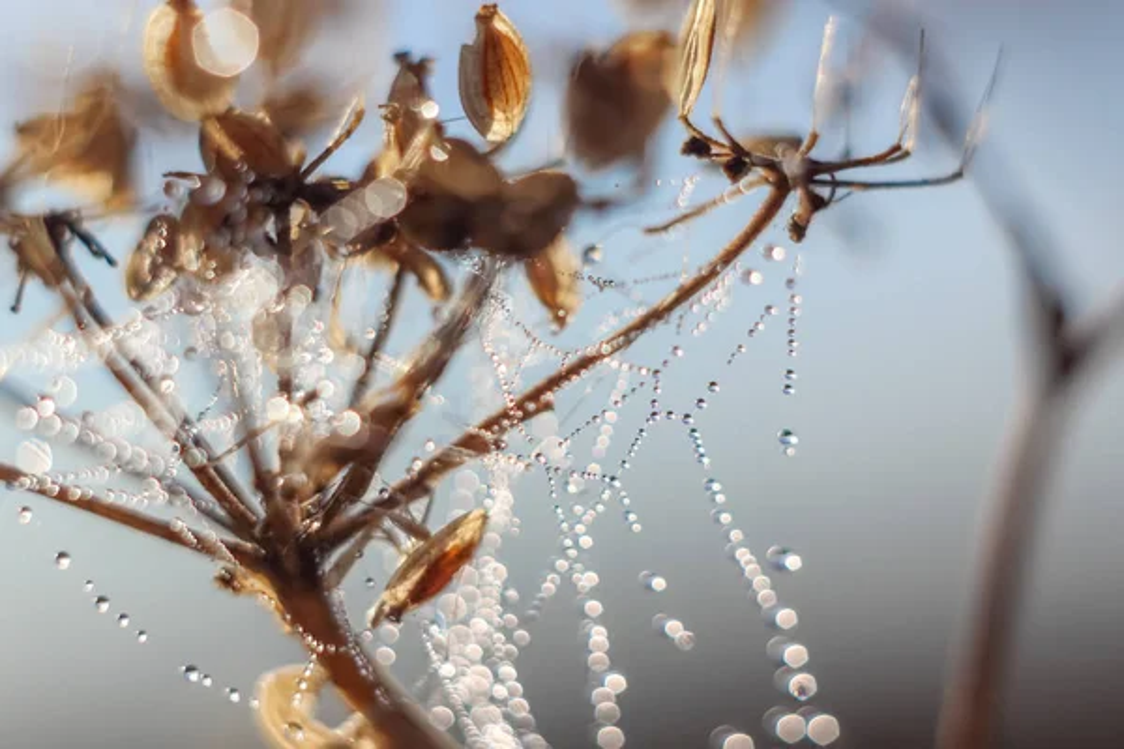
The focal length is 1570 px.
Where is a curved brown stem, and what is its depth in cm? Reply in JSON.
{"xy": [546, 392], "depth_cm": 9.5}
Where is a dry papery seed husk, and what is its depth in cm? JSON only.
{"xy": [619, 98], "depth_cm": 9.1}
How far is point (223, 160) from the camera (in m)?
0.09
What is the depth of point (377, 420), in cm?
9.1
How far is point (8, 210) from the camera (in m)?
0.10
